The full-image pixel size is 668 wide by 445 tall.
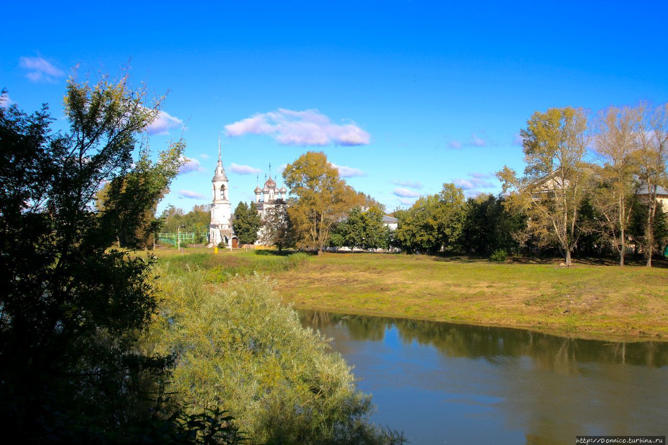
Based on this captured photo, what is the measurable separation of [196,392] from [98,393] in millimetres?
2694

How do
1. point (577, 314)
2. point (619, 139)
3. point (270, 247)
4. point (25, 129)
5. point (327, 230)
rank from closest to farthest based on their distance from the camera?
point (25, 129)
point (577, 314)
point (619, 139)
point (327, 230)
point (270, 247)

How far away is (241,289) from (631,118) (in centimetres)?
3387

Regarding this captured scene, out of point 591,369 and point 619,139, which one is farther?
point 619,139

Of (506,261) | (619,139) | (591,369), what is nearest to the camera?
(591,369)

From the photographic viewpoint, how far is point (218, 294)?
1703 cm

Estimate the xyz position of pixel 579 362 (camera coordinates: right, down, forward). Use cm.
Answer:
(1101, 631, 2134)

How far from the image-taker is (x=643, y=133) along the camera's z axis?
36031 millimetres

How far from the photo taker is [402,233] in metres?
60.7

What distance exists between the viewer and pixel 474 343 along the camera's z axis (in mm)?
25266

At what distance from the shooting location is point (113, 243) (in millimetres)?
10180

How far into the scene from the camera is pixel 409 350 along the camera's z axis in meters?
24.2

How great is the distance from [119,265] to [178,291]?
930 centimetres

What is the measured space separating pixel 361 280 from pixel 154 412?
33.6 meters

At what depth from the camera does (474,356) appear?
22875 mm

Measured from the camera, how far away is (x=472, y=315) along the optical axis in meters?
30.7

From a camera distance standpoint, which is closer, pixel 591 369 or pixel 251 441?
pixel 251 441

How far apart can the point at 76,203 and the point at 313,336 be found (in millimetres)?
9079

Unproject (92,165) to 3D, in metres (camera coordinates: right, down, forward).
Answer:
(-5.10, -1.21, 10.02)

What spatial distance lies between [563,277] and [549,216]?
20.6 ft

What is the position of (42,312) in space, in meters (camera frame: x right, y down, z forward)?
(-5.46, 1.68, 8.88)

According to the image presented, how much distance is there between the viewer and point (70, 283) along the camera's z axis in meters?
9.30

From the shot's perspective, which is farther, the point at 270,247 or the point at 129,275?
the point at 270,247
